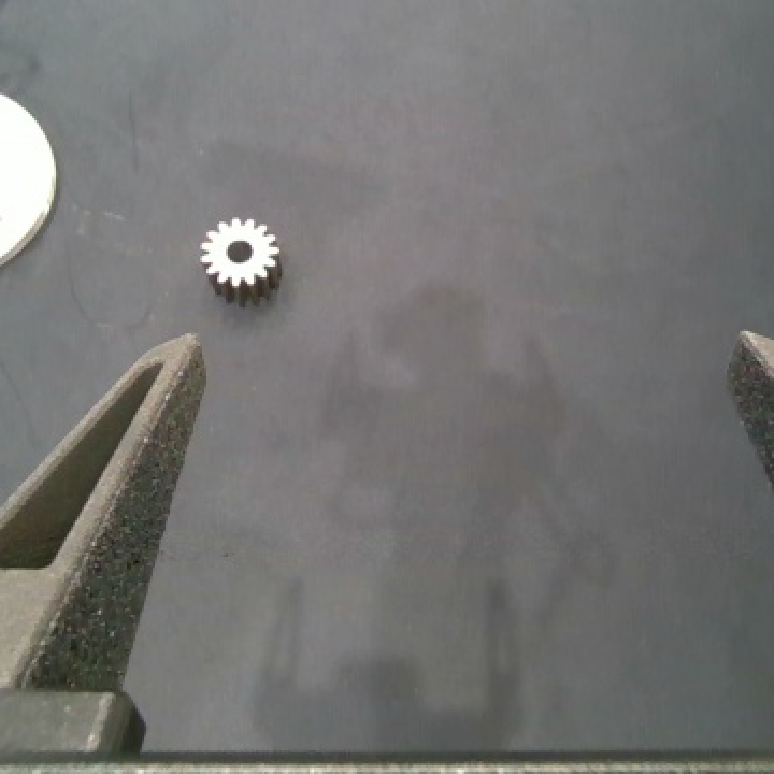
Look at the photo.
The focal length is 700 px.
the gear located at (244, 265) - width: 0.040 meters
